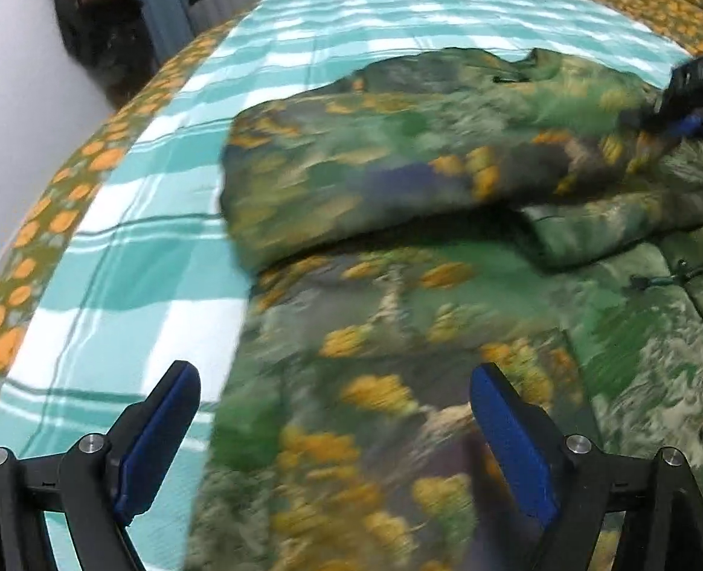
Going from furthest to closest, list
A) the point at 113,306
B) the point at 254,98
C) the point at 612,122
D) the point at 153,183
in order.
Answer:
the point at 254,98, the point at 153,183, the point at 113,306, the point at 612,122

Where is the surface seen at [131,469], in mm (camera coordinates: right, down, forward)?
(-45, 40, 61)

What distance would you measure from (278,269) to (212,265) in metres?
0.077

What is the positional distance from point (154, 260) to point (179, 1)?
8.366 ft

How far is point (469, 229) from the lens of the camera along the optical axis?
0.726ft

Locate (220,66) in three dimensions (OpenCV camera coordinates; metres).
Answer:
(-0.250, -0.419, 0.595)

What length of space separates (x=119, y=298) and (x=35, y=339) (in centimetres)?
10.0

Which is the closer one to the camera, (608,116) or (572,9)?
(608,116)

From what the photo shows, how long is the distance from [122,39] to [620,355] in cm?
251.1

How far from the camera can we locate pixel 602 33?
604mm

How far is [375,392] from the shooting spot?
0.515 feet

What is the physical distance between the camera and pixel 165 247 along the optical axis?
291 millimetres

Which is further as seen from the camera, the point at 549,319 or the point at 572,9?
the point at 572,9

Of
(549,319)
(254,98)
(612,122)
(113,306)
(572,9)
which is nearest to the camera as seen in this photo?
(549,319)

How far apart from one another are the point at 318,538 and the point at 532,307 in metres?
0.141

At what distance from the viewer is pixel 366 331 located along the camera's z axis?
7.09 inches

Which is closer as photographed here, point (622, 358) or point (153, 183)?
point (622, 358)

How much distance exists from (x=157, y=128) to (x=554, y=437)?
1.870 feet

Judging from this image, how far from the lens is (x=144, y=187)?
357mm

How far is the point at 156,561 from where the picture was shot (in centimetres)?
13.3

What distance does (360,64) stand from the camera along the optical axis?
482 mm

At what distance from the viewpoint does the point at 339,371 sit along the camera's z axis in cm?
16.6

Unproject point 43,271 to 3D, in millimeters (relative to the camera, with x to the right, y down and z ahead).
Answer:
(-321, -9, 292)
